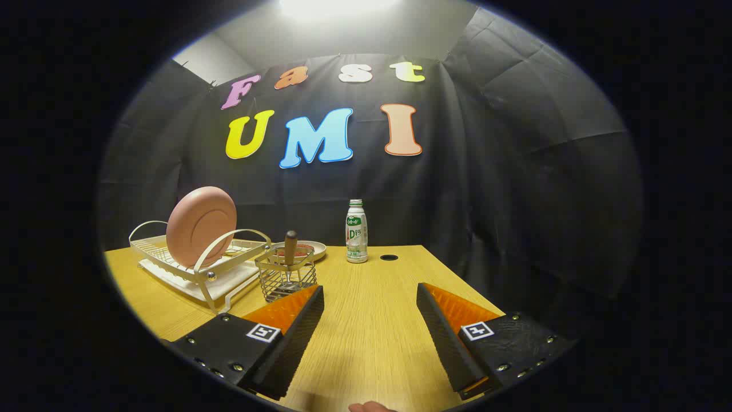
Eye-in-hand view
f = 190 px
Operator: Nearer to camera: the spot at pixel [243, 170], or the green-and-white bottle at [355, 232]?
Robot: green-and-white bottle at [355, 232]
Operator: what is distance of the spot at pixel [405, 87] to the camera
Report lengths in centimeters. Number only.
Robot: 71.1
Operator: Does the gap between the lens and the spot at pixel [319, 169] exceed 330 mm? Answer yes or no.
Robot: yes
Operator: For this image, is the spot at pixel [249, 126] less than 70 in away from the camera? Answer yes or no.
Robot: yes
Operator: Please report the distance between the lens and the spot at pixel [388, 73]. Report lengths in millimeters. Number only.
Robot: 714
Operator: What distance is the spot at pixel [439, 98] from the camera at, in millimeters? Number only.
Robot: 711
